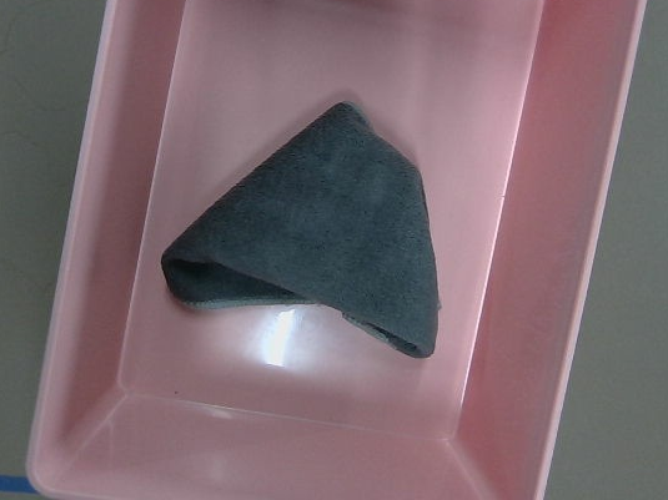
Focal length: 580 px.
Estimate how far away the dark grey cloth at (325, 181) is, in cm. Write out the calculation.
Physical span ≈ 13.0 cm
Edge pixels: (298, 304), (344, 102)
Apparent span = √((344 − 298)² + (304 − 102)²) = 207 px
Depth = focal length × physical span / apparent span = 580 × 13.0 / 207 = 36.4 cm
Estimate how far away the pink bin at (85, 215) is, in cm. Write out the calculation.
Physical span ≈ 24.6 cm
Edge pixels: (81, 152), (595, 242)
Apparent span = √((595 − 81)² + (242 − 152)²) = 522 px
Depth = focal length × physical span / apparent span = 580 × 24.6 / 522 = 27.3 cm
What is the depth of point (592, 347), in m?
0.392
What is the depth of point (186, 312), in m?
0.368
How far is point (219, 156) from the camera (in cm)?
36.7
